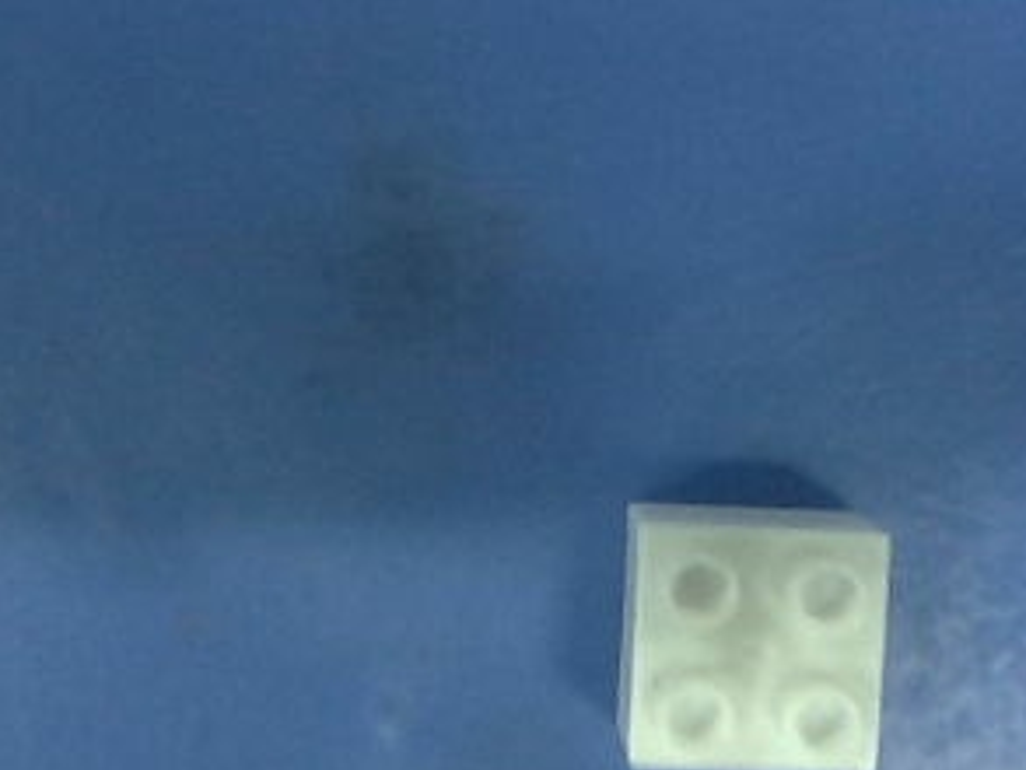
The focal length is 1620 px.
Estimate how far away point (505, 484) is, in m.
0.25
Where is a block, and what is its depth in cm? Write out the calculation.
Location: (751, 603)
Endpoints: (626, 637), (885, 647)
Apparent span = √((885 − 626)² + (647 − 637)²) = 259 px
Physical span ≈ 3.8 cm
Depth = focal length × physical span / apparent span = 1620 × 3.8 / 259 = 23.8 cm
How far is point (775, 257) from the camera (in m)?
0.25
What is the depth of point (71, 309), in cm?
24.9
